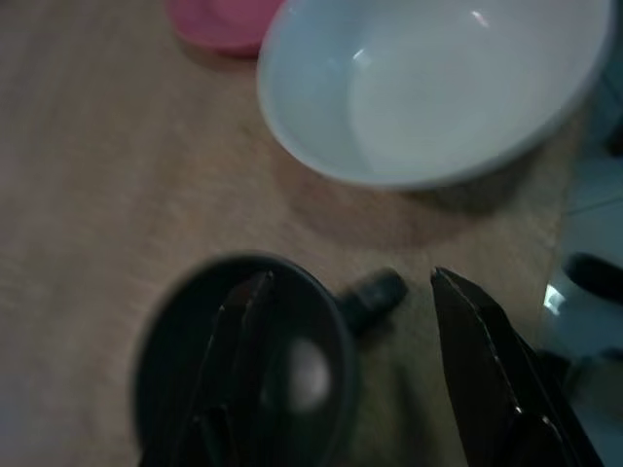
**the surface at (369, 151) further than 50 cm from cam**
no

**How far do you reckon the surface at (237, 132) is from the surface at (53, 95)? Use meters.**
0.231 m

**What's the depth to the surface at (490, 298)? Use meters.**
0.085 m

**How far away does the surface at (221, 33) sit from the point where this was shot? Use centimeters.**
30.4 cm

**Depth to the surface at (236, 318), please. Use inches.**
3.2 in

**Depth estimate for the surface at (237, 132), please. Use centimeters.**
27.7 cm

